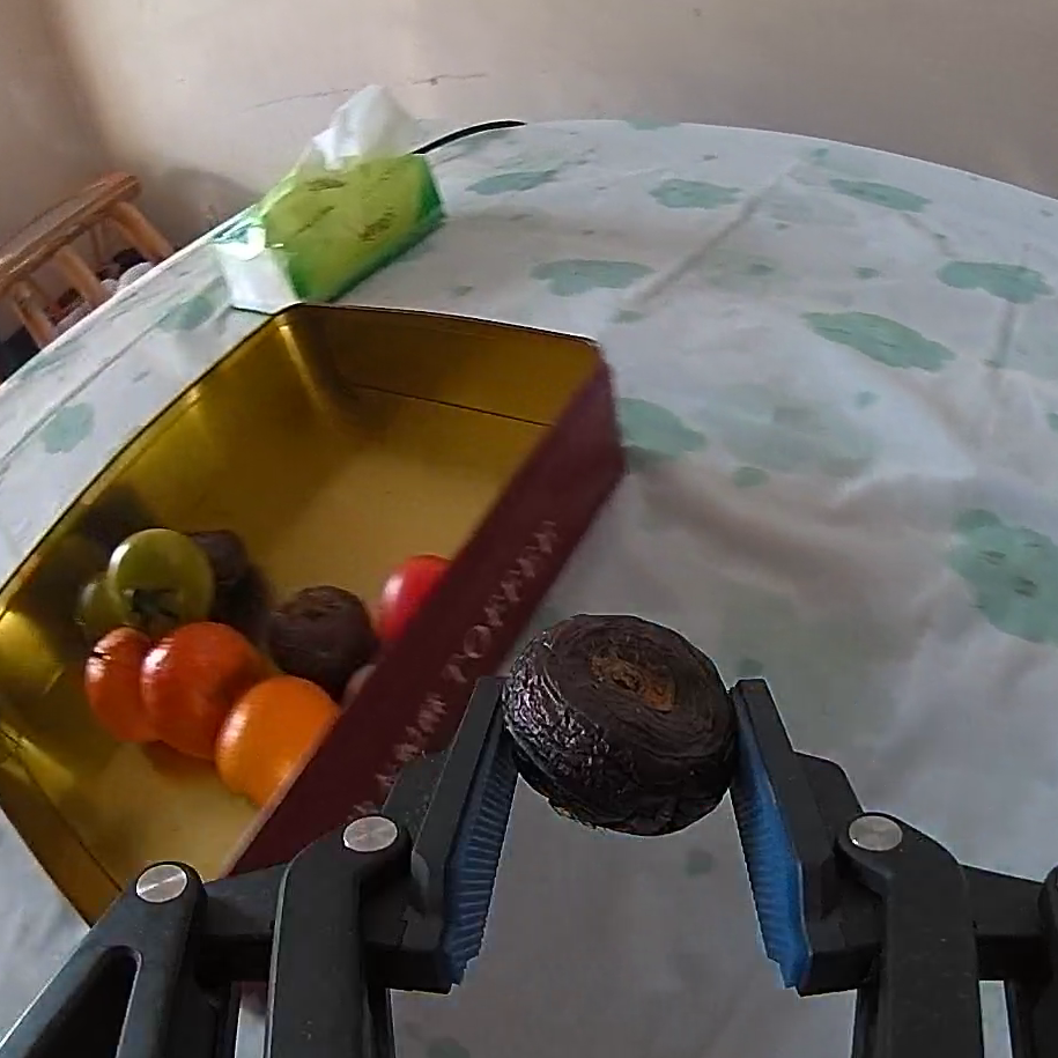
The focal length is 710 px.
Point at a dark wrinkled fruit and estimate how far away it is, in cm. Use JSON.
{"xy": [615, 710], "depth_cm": 9.8}
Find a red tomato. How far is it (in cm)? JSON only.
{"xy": [115, 668], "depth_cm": 18.3}
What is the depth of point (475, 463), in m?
0.274
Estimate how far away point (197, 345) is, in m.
0.393
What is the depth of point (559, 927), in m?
0.156
